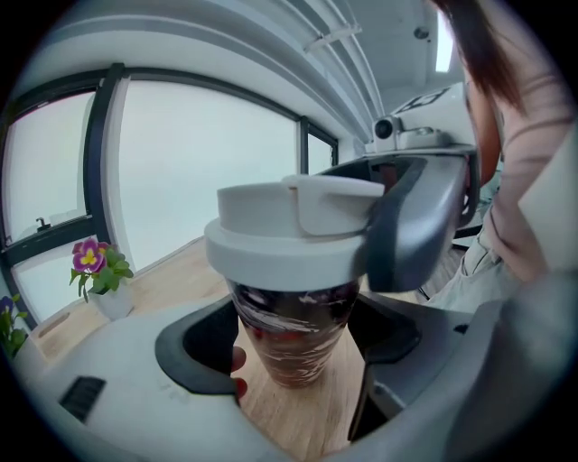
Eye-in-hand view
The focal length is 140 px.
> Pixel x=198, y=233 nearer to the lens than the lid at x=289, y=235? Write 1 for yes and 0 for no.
0
